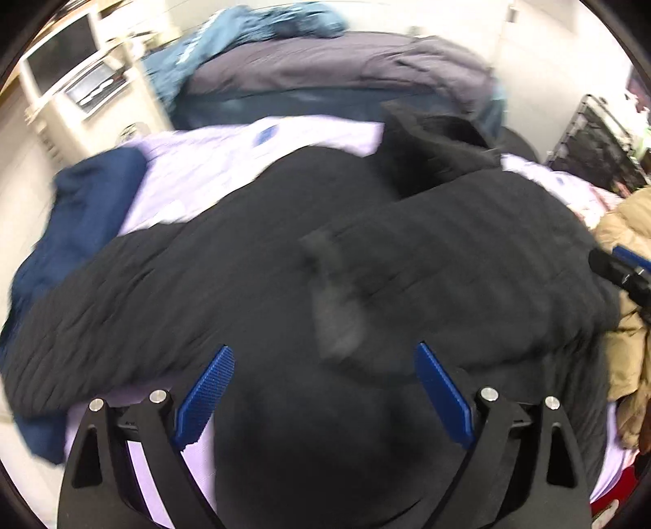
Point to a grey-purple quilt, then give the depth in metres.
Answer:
[346, 68], 0.539 metres

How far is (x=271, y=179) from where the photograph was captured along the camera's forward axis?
0.273m

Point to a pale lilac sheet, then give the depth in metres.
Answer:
(212, 167), 0.342 metres

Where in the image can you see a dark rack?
(598,147)

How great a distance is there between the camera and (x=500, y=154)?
202 mm

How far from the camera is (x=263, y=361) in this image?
6.78 inches

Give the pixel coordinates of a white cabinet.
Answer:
(73, 94)

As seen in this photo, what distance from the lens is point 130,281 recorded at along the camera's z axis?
191mm

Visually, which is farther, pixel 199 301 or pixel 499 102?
pixel 499 102

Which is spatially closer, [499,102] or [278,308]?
[278,308]

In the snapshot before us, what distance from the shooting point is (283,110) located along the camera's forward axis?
0.762 metres

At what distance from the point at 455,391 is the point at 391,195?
22.6 centimetres

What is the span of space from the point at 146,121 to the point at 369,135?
2.817ft

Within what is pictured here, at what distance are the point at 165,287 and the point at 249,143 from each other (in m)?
0.286

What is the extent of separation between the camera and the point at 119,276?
0.185m

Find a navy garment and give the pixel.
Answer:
(81, 212)

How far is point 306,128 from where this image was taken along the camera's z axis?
14.59 inches

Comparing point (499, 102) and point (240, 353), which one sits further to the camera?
point (499, 102)

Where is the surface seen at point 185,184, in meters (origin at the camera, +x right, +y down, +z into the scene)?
(-0.217, -0.139, 0.328)

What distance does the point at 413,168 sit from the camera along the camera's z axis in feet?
0.784

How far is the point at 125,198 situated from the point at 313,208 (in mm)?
321

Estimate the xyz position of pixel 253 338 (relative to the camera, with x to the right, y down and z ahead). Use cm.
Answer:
(-5.4, 4.8, 17.9)

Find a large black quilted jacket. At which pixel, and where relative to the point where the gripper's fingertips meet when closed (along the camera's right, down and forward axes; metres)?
[243,277], offset (-0.068, -0.032, 0.074)
